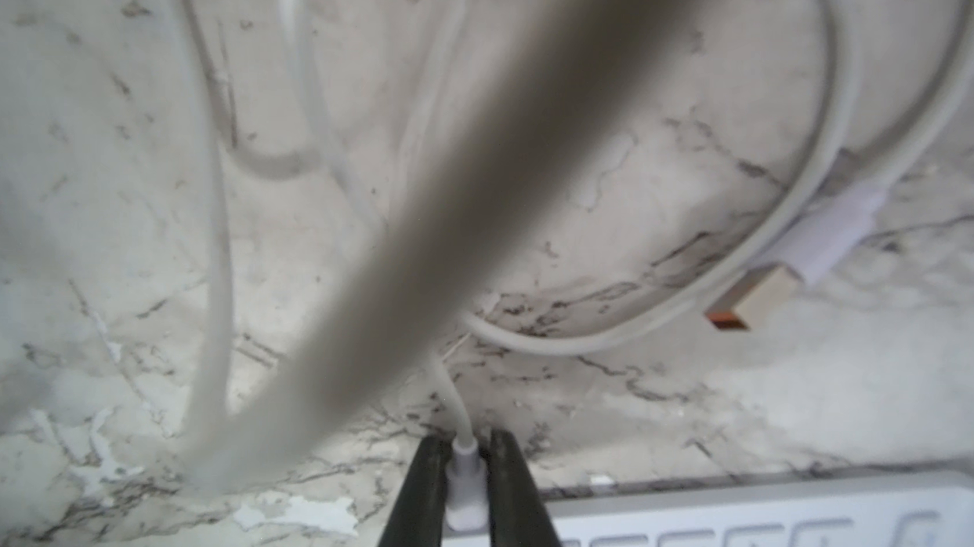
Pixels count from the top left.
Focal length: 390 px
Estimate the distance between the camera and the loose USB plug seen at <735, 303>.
About 8.2 cm
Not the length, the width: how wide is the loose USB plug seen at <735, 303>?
About 1.2 cm
